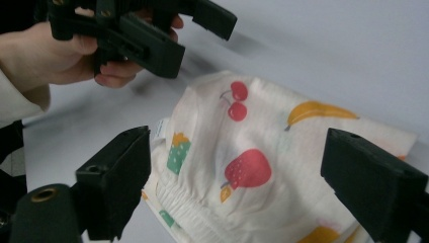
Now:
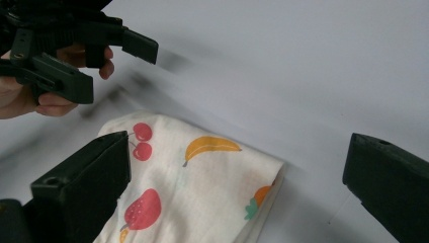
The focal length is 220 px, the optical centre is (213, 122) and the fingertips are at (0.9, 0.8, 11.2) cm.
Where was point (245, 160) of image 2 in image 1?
[366, 128]
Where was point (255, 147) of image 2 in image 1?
[371, 117]
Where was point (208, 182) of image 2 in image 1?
[319, 148]
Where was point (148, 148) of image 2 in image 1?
[242, 109]
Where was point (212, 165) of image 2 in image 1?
[324, 131]
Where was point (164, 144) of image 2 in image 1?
[262, 106]
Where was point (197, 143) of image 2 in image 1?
[304, 107]
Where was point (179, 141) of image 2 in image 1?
[281, 104]
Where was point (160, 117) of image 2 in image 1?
[256, 79]
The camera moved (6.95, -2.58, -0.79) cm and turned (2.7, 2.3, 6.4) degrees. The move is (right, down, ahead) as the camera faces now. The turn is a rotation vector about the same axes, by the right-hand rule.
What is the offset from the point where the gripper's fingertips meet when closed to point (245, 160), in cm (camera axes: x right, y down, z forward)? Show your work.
Same point in image 1: (366, 128)
Lens distortion: small
Corrected for the turn = (366, 128) rotated by (-2.7, -2.3, -6.4) degrees = (354, 122)
Parallax in x = 354 - 245 = 109 px
Pixels from centre = 354 - 213 = 141 px
Depth = (focal length × move right - pixels from centre × move ahead) / parallax = (220 × 6.95 - 141 × (-0.79)) / 109 = (1529 - (-111.39)) / 109 = 1640.39 / 109 = 15.0 cm
Right of the camera = (x - centre x) × depth / focal length = (245 - 213) × 15.0 / 220 = 2.2 cm
Down from the camera = (y - centre y) × depth / focal length = (160 - 122) × 15.0 / 220 = 2.6 cm
Offset = (right, down, depth) - fingertips = (2.2, 2.6, 15.0) - (0.9, 0.8, 11.2) = (1.3, 1.8, 3.8) cm
Is that point where the fingertips would close? no
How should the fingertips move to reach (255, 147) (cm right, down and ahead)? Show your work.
Same point in image 1: (371, 117)
Lens distortion: small
Corrected for the turn = (371, 117) rotated by (-2.7, -2.3, -6.4) degrees = (357, 111)
Parallax in x = 357 - 255 = 102 px
Pixels from centre = 357 - 213 = 144 px
Depth = (focal length × move right - pixels from centre × move ahead) / parallax = (220 × 6.95 - 144 × (-0.79)) / 102 = (1529 - (-113.76)) / 102 = 1642.76 / 102 = 16.1 cm
Right of the camera = (x - centre x) × depth / focal length = (255 - 213) × 16.1 / 220 = 3.1 cm
Down from the camera = (y - centre y) × depth / focal length = (147 - 122) × 16.1 / 220 = 1.8 cm
Offset = (right, down, depth) - fingertips = (3.1, 1.8, 16.1) - (0.9, 0.8, 11.2) = (2.2, 1.0, 4.9) cm
Is that point where the fingertips would close? no
